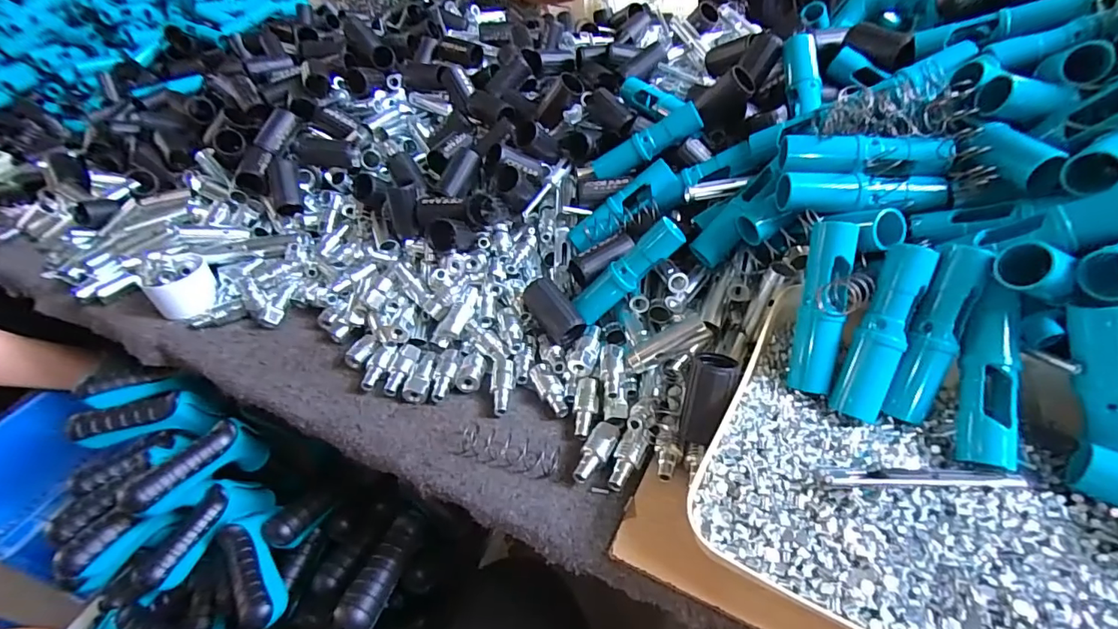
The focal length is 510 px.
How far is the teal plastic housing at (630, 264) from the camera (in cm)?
46.4
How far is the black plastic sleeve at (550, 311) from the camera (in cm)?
47.7
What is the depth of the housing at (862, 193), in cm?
38.9
